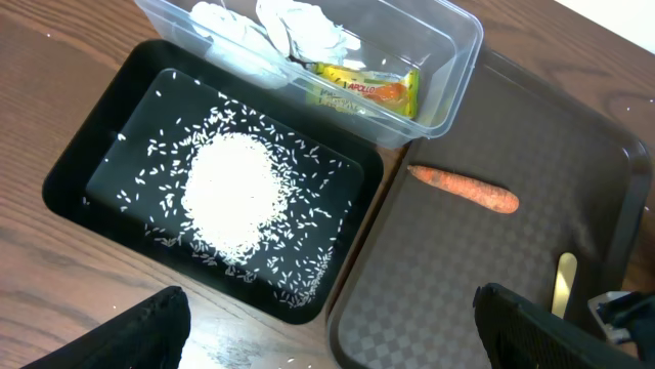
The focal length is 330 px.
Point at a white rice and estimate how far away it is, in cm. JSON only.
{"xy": [230, 190], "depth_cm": 34.6}
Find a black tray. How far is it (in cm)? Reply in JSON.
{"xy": [71, 163], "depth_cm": 30.0}
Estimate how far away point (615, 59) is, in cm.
45.9
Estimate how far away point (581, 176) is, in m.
0.42
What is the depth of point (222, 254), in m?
0.34
